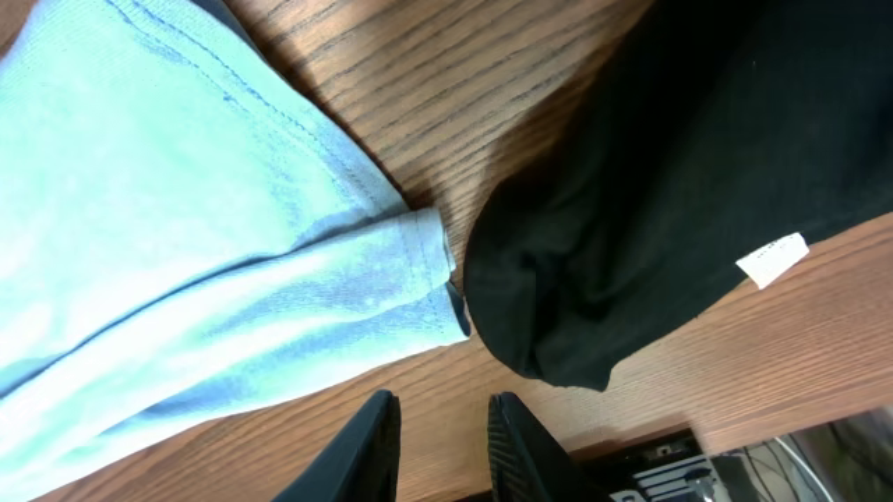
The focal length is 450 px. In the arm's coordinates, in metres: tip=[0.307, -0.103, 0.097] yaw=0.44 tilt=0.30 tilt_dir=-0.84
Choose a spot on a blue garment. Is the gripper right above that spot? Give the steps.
Blue garment: pixel (225, 265)
Where the gripper would land: (420, 164)
Error right in the image ≈ -0.086 m
Error up in the image ≈ -0.044 m
Image right, in the arm's axes = (cos(yaw), sin(yaw)) = (cos(0.44), sin(0.44)) = (0.905, 0.426)
Image up, in the arm's axes = (-sin(yaw), cos(yaw)) = (-0.426, 0.905)
Move = error right * image right + error up * image up = -0.086 * (0.905, 0.426) + (-0.044) * (-0.426, 0.905) = (-0.059, -0.076) m
Target = tip + move = (0.307, -0.103) + (-0.059, -0.076) = (0.248, -0.179) m
Distance to move = sqrt((-0.059)^2 + (-0.076)^2) = 0.096 m
Lined up (within 0.02 m)? 0.096 >= 0.02, so no
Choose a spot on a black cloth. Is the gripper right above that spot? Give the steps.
Black cloth: pixel (720, 154)
Where the gripper would land: (420, 164)
Error right in the image ≈ 0.081 m
Error up in the image ≈ 0.028 m
Image right, in the arm's axes = (cos(yaw), sin(yaw)) = (cos(0.44), sin(0.44)) = (0.905, 0.426)
Image up, in the arm's axes = (-sin(yaw), cos(yaw)) = (-0.426, 0.905)
Move = error right * image right + error up * image up = 0.081 * (0.905, 0.426) + 0.028 * (-0.426, 0.905) = (0.061, 0.060) m
Target = tip + move = (0.307, -0.103) + (0.061, 0.060) = (0.368, -0.043) m
Distance to move = sqrt(0.061^2 + 0.060^2) = 0.086 m
Lined up (within 0.02 m)? 0.086 >= 0.02, so no
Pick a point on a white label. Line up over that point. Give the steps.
White label: pixel (773, 258)
Where the gripper would land: (420, 164)
Error right in the image ≈ 0.153 m
Error up in the image ≈ -0.043 m
Image right, in the arm's axes = (cos(yaw), sin(yaw)) = (cos(0.44), sin(0.44)) = (0.905, 0.426)
Image up, in the arm's axes = (-sin(yaw), cos(yaw)) = (-0.426, 0.905)
Move = error right * image right + error up * image up = 0.153 * (0.905, 0.426) + (-0.043) * (-0.426, 0.905) = (0.157, 0.026) m
Target = tip + move = (0.307, -0.103) + (0.157, 0.026) = (0.464, -0.077) m
Distance to move = sqrt(0.157^2 + 0.026^2) = 0.159 m
Already lined up (within 0.02 m)? 0.159 >= 0.02, so no
